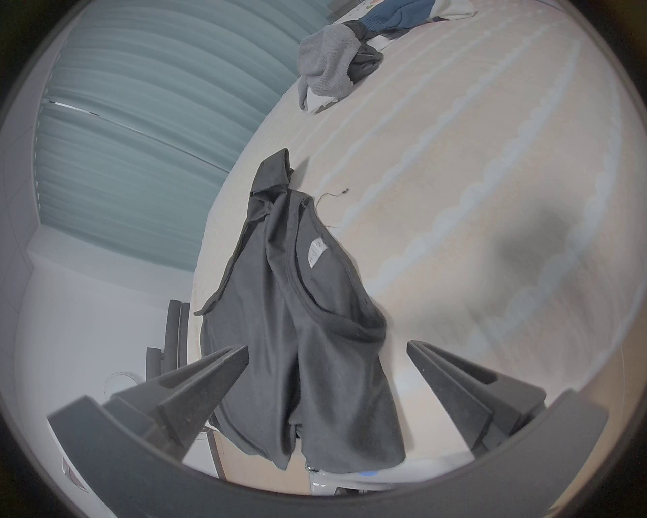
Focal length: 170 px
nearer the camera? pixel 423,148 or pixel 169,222 pixel 423,148
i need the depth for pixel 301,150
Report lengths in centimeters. 30.0cm
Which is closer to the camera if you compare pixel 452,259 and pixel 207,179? pixel 452,259
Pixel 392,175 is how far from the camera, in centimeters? 14.8cm
